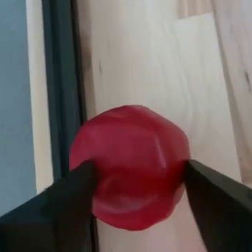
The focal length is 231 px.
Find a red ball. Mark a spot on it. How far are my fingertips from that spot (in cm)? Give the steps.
Where the fingertips would meet: pixel (142, 166), depth ≈ 11.0 cm
Red ball: pixel (129, 167), depth ≈ 9.3 cm
Forward = object depth − fingertip depth = 9.3 − 11.0 = -1.7 cm
Right of the fingertips ≈ -0.7 cm
Down from the fingertips ≈ -0.3 cm
Distance = √(forward² + right² + down²) = √((-1.7)² + (-0.7)² + (-0.3)²) = 1.9 cm
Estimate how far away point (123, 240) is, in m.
0.145
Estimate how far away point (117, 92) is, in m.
0.152
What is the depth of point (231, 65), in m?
0.138
